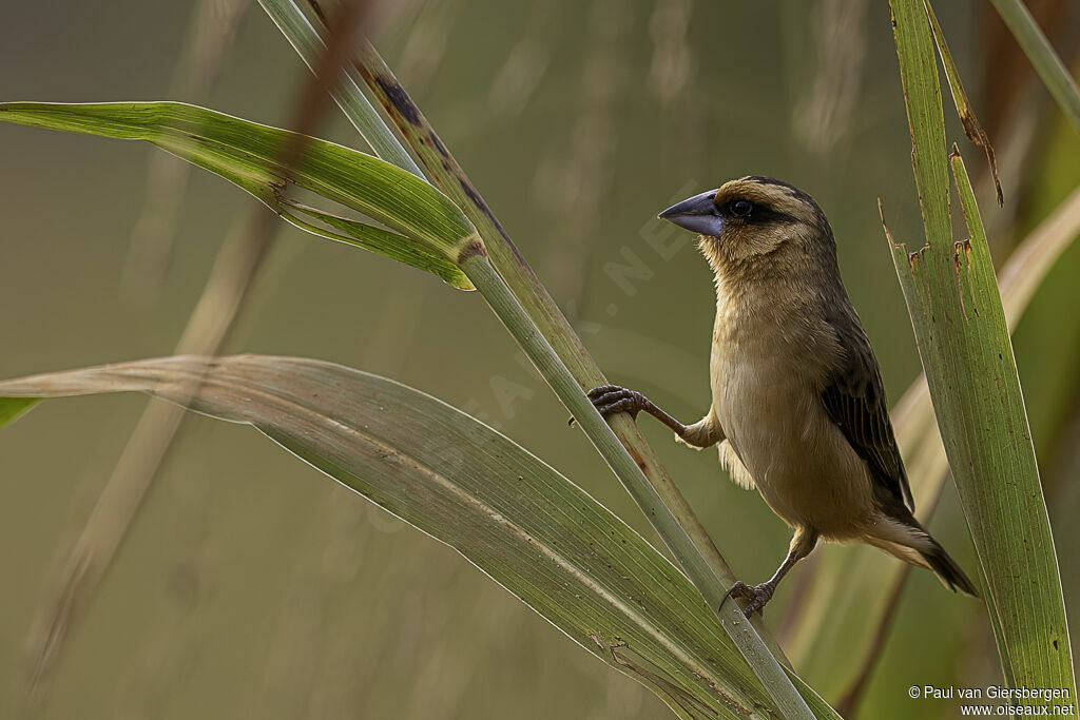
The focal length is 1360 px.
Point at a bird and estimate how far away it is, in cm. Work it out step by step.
Position in the image: (795, 383)
Edges: (724, 185), (953, 589)
Span in the image = √((953 - 724)² + (589 - 185)²) = 464 px
Real span ≈ 11.2 cm
Depth = focal length · real span / span in the image = 1360 · 11.2 / 464 = 32.8 cm
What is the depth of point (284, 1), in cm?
20.8
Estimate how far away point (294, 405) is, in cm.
22.8
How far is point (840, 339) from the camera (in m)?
0.325
